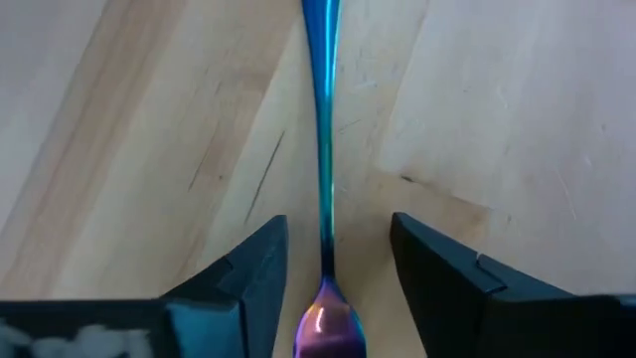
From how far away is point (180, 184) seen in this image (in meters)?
0.109

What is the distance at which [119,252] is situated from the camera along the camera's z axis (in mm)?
107

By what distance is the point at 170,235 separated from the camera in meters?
0.107

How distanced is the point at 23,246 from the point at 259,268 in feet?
0.313

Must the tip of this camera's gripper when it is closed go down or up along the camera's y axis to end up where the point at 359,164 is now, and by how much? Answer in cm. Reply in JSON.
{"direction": "up", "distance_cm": 2.2}

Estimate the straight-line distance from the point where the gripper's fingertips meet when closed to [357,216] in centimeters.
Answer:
0.7

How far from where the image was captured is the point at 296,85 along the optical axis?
11.3 centimetres

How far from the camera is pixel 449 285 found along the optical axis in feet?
0.229

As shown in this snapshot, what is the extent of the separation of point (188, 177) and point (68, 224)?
1.74 inches

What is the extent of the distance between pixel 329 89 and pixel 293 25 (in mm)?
28

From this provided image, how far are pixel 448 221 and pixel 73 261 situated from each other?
0.125 meters

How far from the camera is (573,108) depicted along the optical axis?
108 mm

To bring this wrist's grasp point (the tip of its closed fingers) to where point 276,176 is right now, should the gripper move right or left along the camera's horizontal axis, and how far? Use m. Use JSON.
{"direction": "left", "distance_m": 0.024}

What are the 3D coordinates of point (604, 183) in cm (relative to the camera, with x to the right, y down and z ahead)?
(9.4, 0.3, 10.4)

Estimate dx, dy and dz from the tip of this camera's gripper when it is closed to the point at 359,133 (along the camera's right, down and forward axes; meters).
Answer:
(0.004, -0.033, 0.000)

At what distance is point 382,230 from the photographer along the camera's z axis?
104mm

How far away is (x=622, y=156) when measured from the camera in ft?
0.345

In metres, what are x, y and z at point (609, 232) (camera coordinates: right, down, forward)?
(0.094, 0.018, 0.102)

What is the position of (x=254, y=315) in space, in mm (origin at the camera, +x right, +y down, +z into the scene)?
(-13, 29, 66)

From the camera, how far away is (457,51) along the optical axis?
0.113 meters

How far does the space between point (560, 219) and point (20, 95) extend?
0.192m

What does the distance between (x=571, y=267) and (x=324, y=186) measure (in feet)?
0.270

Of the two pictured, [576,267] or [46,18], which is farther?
[46,18]
